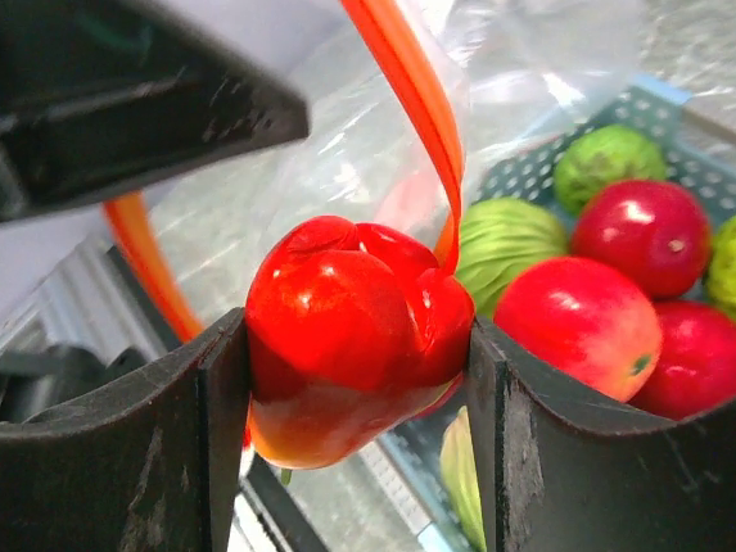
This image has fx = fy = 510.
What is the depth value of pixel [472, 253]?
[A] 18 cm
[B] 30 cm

[B] 30 cm

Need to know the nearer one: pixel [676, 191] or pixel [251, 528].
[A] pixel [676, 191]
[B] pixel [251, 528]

[A] pixel [676, 191]

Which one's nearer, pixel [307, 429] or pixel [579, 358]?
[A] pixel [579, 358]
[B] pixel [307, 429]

[B] pixel [307, 429]

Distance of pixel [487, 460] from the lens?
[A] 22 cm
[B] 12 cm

[B] 12 cm

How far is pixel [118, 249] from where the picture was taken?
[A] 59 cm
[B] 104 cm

[A] 59 cm

